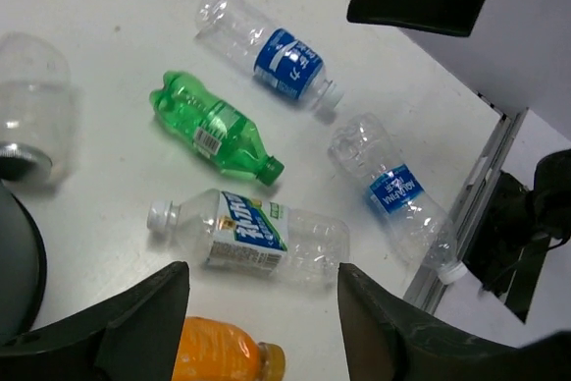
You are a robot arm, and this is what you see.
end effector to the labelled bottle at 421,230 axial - 8.0 inches
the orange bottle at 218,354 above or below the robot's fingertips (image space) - below
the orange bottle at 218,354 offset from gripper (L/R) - 1.6 inches left
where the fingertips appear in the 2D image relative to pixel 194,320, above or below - above
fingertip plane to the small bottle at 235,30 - 17.1 inches
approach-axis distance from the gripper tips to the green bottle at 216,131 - 9.7 inches
